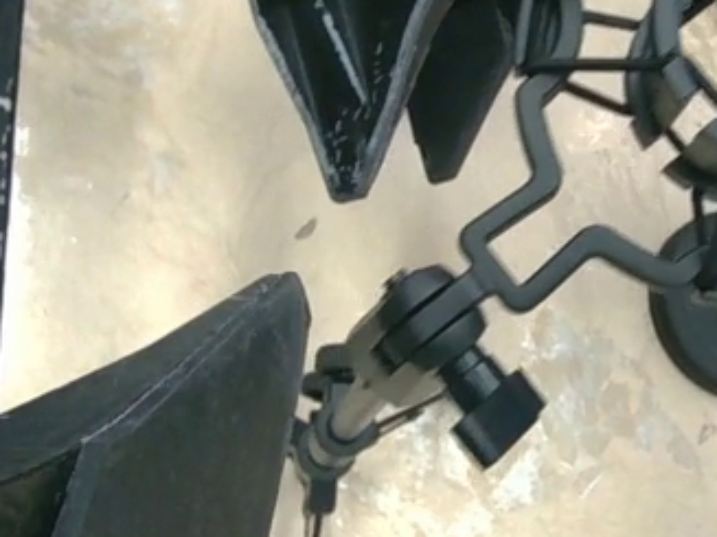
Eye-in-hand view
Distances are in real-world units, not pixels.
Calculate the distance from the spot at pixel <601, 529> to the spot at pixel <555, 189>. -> My estimate is 34.8 centimeters.
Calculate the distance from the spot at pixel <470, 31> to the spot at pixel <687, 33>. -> My estimate is 25.9 centimeters.
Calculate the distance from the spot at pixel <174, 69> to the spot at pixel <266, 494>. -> My estimate is 42.7 centimeters.
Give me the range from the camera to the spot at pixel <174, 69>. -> Around 52.8 centimeters.
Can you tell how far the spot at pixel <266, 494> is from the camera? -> 13.2 centimeters from the camera.
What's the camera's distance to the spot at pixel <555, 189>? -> The spot at pixel <555, 189> sits about 17.6 centimeters away.
